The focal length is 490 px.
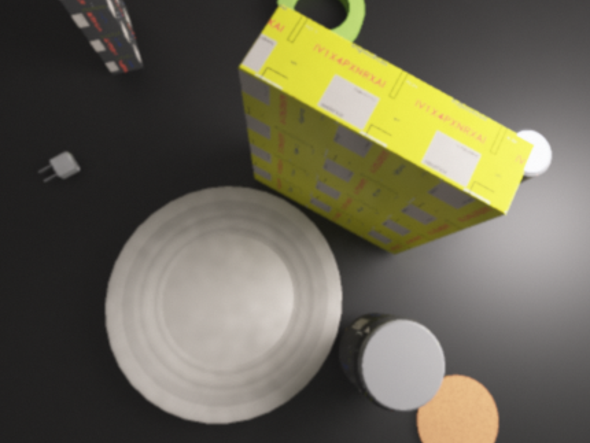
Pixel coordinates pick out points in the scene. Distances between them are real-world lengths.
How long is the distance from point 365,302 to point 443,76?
1.072ft

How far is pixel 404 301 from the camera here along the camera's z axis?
1.965ft

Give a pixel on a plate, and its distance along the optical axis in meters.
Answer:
[222,305], 0.586 meters

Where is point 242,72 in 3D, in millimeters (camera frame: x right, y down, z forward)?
(-34, -98, 319)

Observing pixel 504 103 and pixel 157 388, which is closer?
pixel 157 388

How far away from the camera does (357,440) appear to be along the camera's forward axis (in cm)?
57.3

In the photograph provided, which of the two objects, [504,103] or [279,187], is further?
[504,103]

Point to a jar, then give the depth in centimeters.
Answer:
[391,361], 45.8 centimeters

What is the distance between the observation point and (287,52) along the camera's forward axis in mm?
318

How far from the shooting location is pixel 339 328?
1.939ft

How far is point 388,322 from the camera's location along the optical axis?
46.5cm

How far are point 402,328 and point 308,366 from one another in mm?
146

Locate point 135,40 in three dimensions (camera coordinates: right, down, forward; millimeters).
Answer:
(-202, -231, 630)

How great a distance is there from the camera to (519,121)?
643 millimetres

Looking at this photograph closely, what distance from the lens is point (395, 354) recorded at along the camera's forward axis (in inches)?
18.07

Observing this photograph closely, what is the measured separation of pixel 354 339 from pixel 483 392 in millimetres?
204

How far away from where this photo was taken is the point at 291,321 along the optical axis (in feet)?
1.92

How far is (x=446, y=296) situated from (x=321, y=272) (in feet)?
0.53
